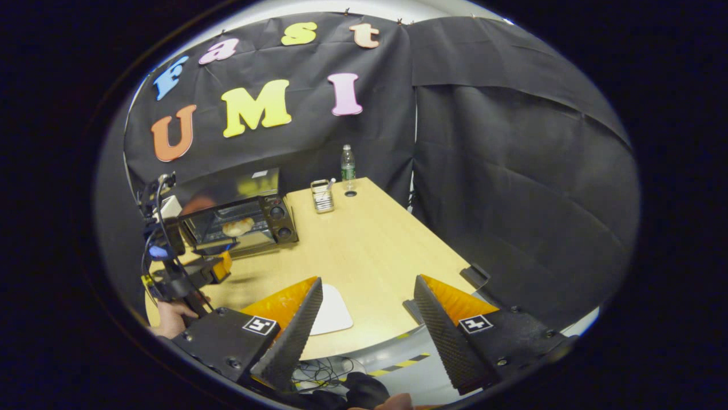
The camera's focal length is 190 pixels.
The range from the camera to the oven at (244, 225) is 45.1 cm.
The estimated distance from the oven at (244, 225) to point (345, 277) is 33.4 cm.
Of the white plate at (333, 311) and point (345, 277), the one sitting further away is point (345, 277).
The actual distance between the white plate at (333, 311) and point (293, 241) is close to 27.7 cm.
A straight line from point (477, 275) to point (229, 205) would be 64.6 cm long.
Point (229, 205) sits 37.9 cm from the camera.
